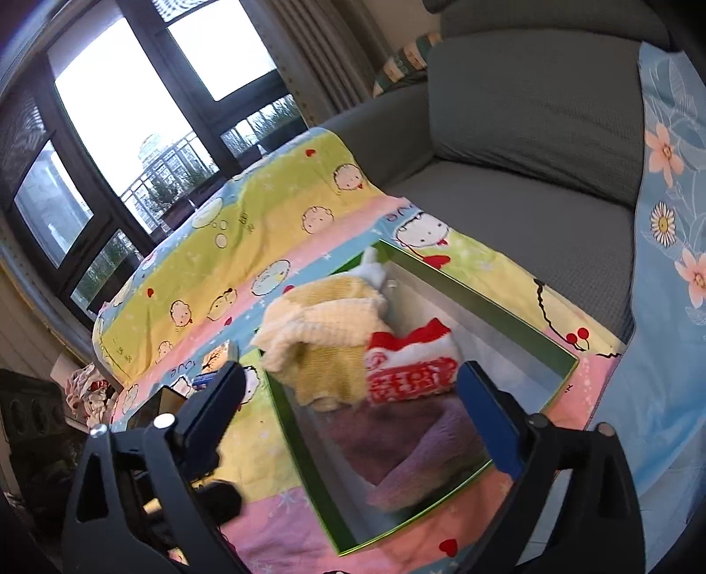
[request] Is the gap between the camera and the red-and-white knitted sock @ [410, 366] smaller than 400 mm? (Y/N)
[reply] Y
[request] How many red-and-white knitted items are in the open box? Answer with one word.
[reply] One
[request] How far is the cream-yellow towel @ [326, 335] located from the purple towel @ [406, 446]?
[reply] 103 mm
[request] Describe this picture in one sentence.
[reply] A two-fingered gripper reaches toward a green-rimmed open box of folded cloths on a colourful cartoon-print cover, with a grey sofa and large windows behind.
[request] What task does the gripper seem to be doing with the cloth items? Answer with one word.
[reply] Tidying
